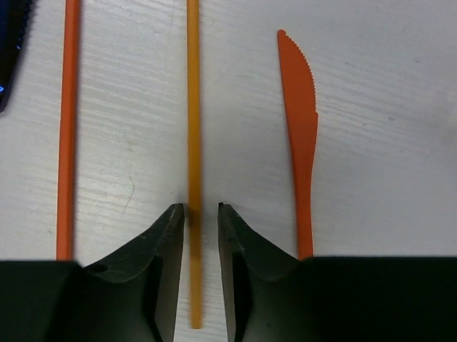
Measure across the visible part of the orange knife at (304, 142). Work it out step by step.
Physical span ≈ 1.1 cm
Endpoints: (290, 144), (315, 142)
Apparent span = √((315 - 290)² + (144 - 142)²) = 25 px
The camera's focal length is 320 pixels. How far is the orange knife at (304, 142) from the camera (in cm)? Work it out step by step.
Depth = focal length × physical span / apparent span = 320 × 1.1 / 25 = 14.1 cm
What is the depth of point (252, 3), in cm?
12.5
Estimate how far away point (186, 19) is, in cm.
12.6
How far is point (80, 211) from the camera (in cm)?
15.1
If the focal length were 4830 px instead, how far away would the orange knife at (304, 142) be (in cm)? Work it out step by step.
Depth = focal length × physical span / apparent span = 4830 × 1.1 / 25 = 212.5 cm
